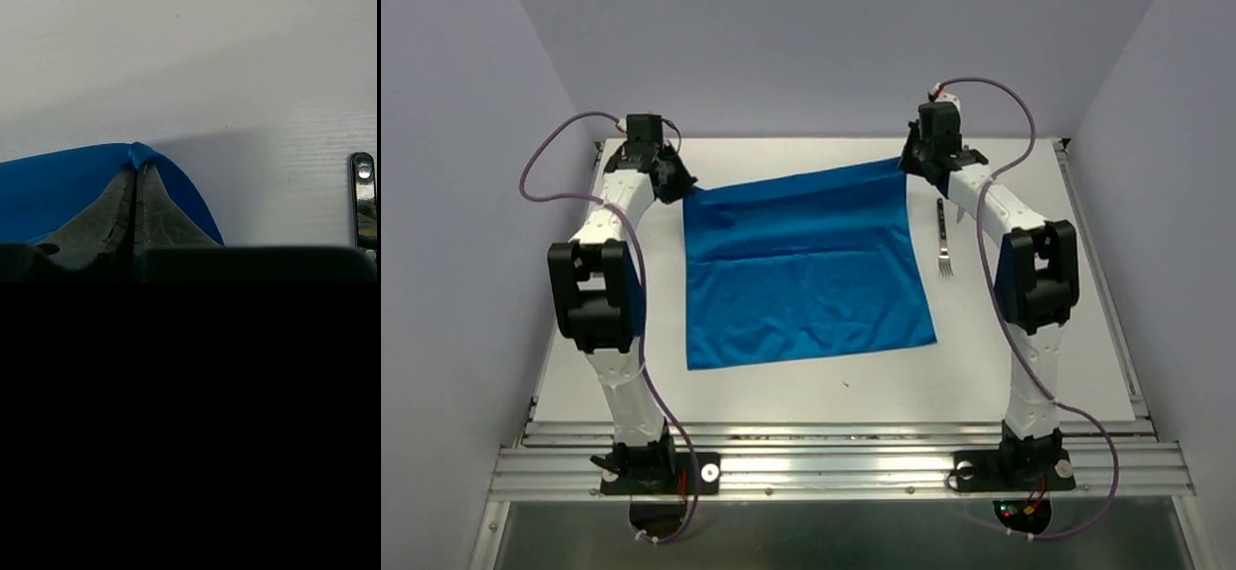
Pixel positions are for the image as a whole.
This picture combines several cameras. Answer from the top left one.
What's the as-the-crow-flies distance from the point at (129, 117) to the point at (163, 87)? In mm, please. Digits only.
32
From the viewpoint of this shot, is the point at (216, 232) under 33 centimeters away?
Yes.
